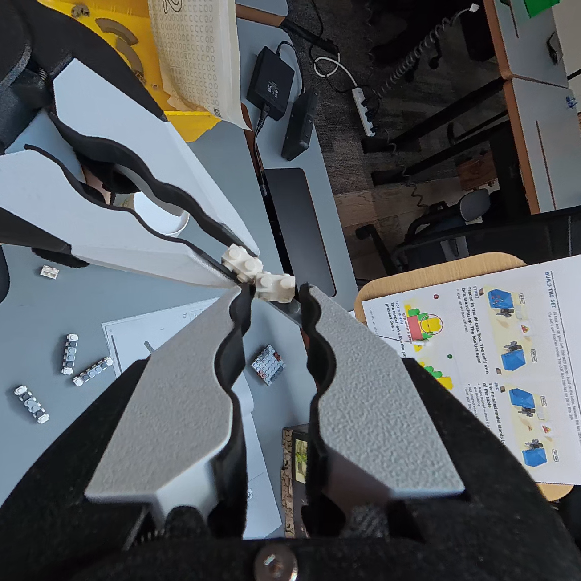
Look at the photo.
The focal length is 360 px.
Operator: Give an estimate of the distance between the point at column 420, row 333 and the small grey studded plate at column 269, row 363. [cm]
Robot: about 23.7 cm
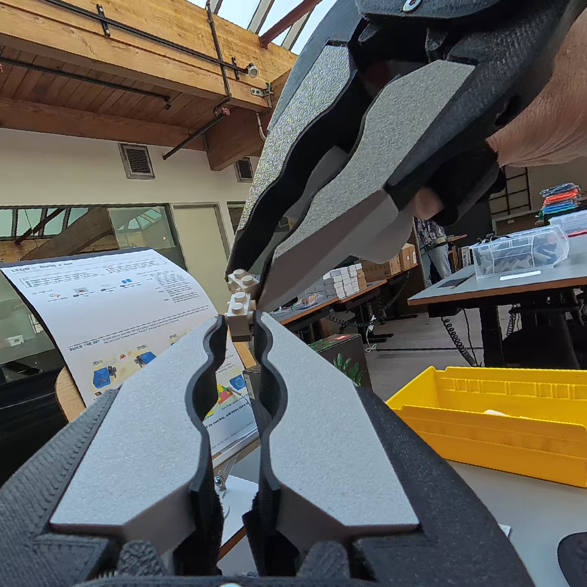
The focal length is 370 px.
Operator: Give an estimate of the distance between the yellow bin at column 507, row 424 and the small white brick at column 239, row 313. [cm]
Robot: about 58.6 cm
